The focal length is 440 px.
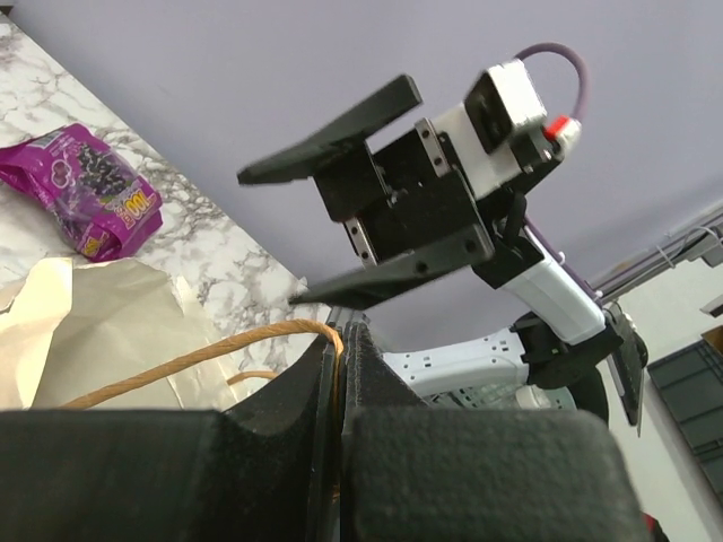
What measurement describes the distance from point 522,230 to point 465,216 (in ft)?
0.505

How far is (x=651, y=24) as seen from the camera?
60.1cm

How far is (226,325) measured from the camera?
0.659 metres

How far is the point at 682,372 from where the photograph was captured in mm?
2357

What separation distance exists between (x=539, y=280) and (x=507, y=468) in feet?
1.475

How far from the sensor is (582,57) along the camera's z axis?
63.2cm

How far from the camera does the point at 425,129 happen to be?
0.948ft

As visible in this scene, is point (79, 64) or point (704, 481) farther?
point (704, 481)

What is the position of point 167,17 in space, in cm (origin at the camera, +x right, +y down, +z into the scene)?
(-31.6, -41.5, 69.9)

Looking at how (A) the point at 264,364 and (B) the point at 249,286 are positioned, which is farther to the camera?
(B) the point at 249,286

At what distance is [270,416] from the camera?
2.88 inches

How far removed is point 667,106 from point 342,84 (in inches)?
19.23

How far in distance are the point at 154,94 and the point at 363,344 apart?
81.5 centimetres

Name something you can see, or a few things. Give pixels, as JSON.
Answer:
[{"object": "string handle", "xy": [205, 353]}]

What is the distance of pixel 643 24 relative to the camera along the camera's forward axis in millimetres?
603

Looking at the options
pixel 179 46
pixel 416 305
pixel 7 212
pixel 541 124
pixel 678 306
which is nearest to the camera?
pixel 541 124

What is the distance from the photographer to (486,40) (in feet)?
2.109

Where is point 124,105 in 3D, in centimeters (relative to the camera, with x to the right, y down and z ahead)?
(-42.0, -29.9, 76.5)
